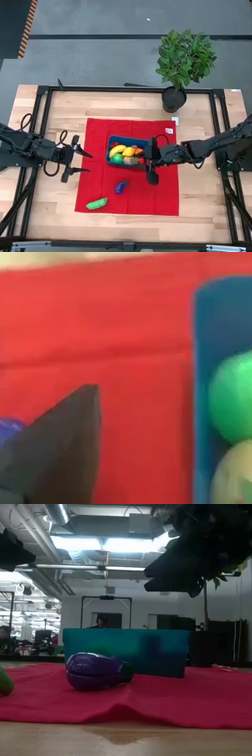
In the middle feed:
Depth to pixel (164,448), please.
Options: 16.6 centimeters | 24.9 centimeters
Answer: 24.9 centimeters
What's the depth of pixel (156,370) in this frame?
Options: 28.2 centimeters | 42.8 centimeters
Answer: 28.2 centimeters
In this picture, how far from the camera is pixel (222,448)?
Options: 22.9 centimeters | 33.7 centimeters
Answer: 22.9 centimeters
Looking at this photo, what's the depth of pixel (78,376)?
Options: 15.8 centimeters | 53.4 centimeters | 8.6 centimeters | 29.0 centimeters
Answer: 29.0 centimeters
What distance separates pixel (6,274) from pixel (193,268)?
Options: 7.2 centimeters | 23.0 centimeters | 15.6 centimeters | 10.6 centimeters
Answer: 15.6 centimeters
